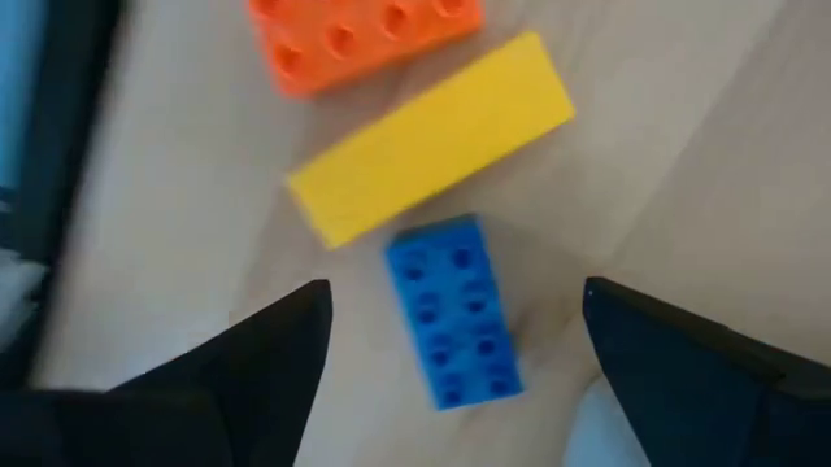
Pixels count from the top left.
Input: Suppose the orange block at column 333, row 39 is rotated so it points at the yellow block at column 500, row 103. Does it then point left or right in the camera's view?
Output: right
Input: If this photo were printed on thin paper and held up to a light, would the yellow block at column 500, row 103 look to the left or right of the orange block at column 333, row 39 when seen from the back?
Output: left
